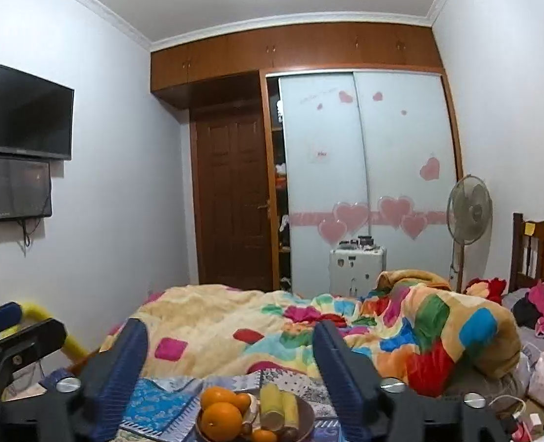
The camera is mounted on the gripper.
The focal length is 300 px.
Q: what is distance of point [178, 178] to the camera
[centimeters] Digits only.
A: 299.0
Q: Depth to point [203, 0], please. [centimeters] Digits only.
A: 184.8
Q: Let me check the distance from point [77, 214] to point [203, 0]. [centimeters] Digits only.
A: 182.7
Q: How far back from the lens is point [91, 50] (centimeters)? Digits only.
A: 160.6
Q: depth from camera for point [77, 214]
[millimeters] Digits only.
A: 1545
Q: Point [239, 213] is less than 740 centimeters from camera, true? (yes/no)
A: Yes.
